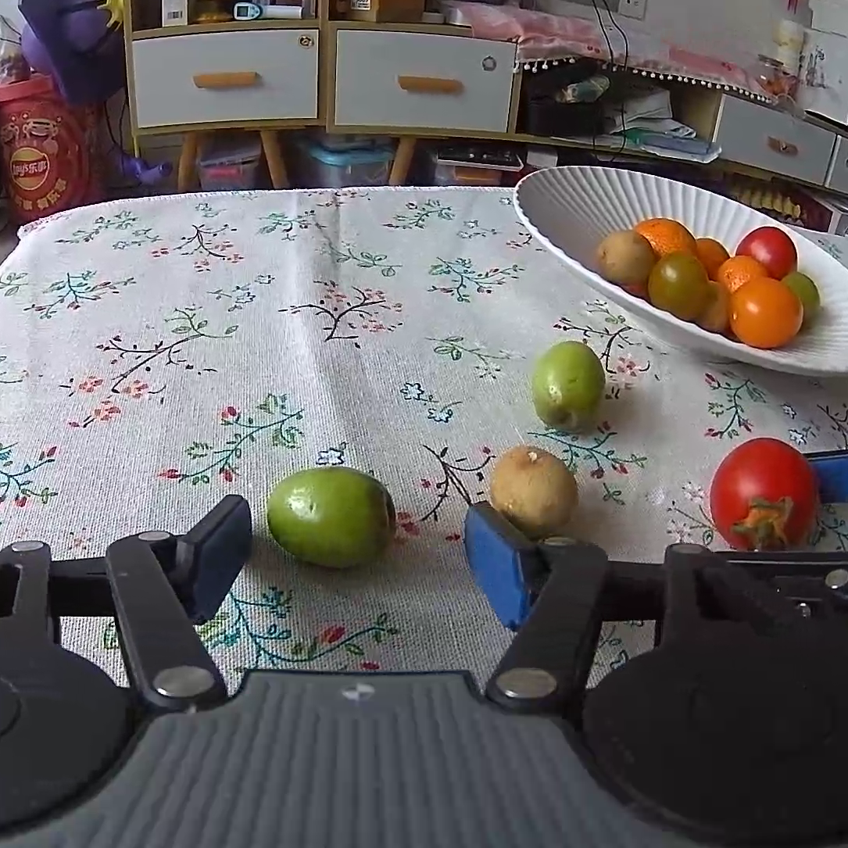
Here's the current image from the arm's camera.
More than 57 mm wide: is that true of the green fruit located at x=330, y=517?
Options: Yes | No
No
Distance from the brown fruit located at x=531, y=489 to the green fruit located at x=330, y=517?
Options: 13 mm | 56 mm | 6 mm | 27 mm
56 mm
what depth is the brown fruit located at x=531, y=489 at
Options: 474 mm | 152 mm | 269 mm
152 mm
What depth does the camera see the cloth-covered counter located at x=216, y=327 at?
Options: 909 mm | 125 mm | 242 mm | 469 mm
242 mm
